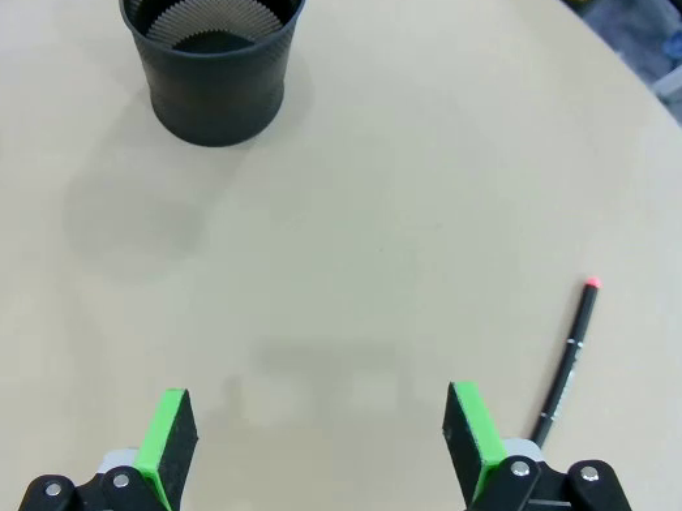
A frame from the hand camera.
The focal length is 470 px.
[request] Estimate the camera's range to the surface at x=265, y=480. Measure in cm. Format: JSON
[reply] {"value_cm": 24.3}
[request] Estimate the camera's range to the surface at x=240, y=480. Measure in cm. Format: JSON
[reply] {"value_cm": 24.0}
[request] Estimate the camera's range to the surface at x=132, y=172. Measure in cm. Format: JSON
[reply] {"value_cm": 25.3}
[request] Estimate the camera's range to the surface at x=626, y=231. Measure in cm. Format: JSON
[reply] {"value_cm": 32.5}
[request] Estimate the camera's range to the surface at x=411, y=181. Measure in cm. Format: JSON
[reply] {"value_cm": 28.9}
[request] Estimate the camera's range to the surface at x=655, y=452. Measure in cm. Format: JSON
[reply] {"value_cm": 30.4}
